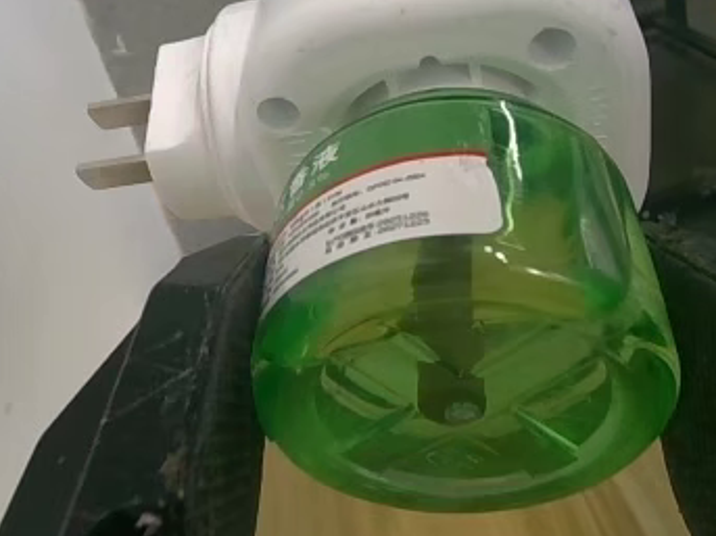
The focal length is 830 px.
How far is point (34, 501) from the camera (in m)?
0.060
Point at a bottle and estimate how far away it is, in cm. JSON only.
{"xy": [464, 353], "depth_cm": 7.6}
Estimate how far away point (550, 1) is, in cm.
9.4
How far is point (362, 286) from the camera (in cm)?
7.3
